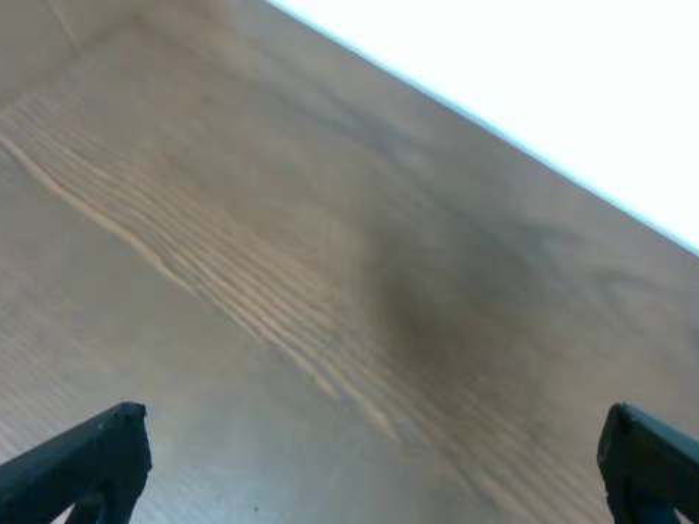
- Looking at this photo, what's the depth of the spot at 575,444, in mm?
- approximately 402 millimetres
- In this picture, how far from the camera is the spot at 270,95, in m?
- approximately 0.537 metres
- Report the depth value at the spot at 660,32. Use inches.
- approximately 14.4 inches
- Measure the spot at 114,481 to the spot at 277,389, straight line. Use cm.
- approximately 32.3 centimetres
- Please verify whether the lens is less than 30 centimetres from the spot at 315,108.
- nope
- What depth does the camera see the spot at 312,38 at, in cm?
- approximately 58.1 centimetres
